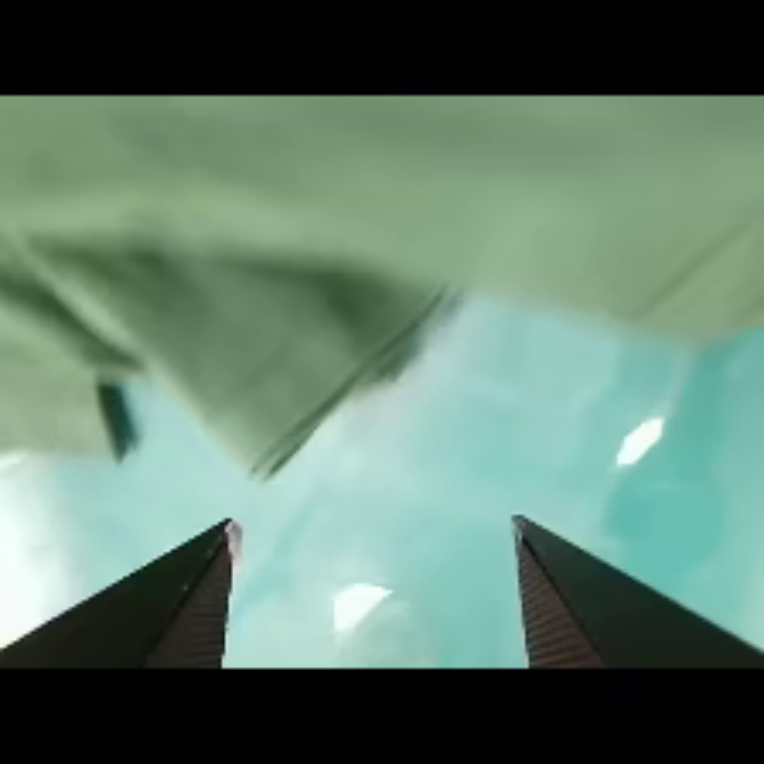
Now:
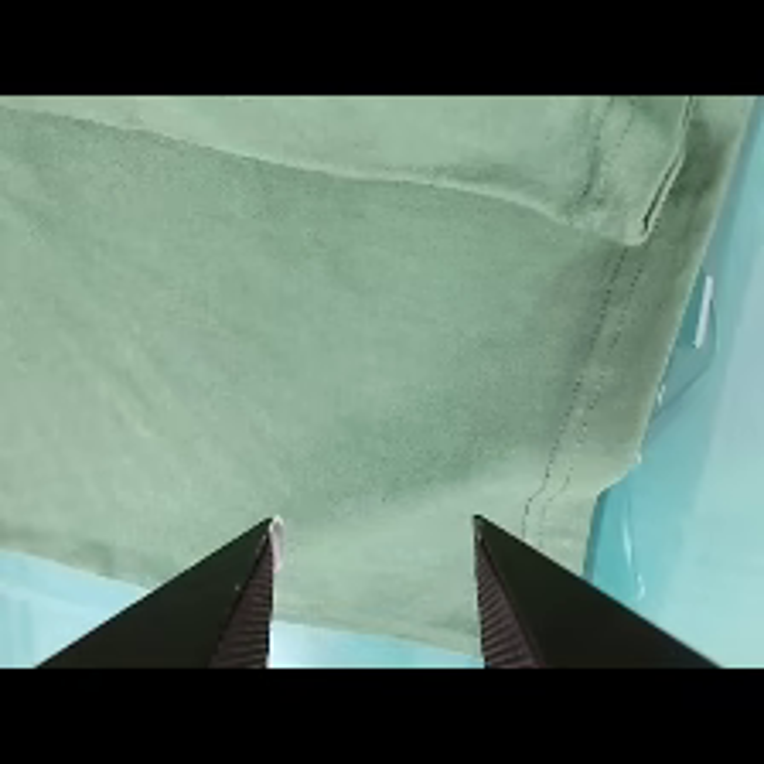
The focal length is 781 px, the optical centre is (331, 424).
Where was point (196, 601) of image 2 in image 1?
on the gripper
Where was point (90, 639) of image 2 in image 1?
on the gripper
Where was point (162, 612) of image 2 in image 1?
on the gripper
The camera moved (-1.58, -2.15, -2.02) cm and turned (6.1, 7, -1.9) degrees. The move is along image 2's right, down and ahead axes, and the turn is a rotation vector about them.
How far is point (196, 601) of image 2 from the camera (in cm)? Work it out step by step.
Same point in image 1: it moves with the camera, so can't triangulate
Depth ≈ 12.4 cm
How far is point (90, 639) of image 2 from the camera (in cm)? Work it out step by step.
Same point in image 1: it moves with the camera, so can't triangulate
Depth ≈ 11.2 cm
